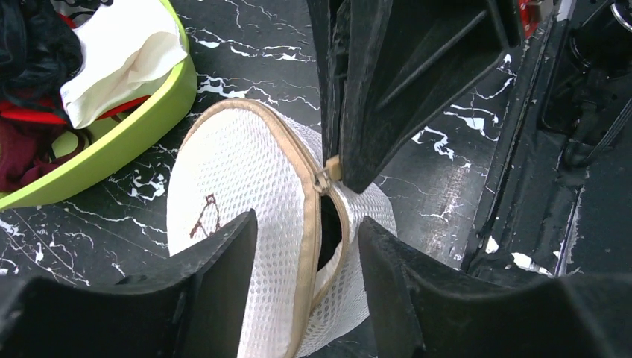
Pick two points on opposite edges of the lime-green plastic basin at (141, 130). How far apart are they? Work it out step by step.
Physical size ≈ 20.3 cm
Edge pixels: (25, 206), (196, 82)
Size in the image = √((196 - 25)² + (206 - 82)²) = 211 px
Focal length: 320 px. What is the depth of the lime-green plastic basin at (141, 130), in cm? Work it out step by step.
Depth = focal length · physical size / size in the image = 320 · 20.3 / 211 = 30.8 cm
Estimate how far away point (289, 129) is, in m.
0.154
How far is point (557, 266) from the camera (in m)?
0.286
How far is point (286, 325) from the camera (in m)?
0.134
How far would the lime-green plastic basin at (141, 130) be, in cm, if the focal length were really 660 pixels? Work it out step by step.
Depth = focal length · physical size / size in the image = 660 · 20.3 / 211 = 63.5 cm
